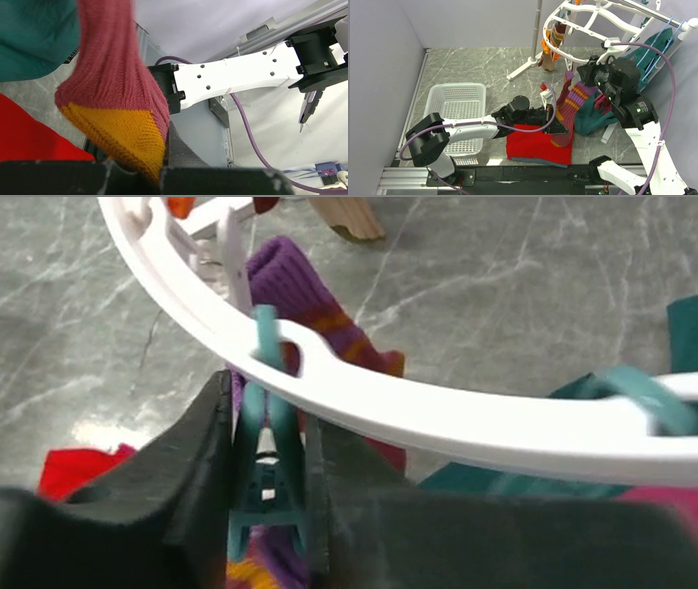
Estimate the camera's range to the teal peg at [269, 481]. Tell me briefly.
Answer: Estimated at 12.4 cm.
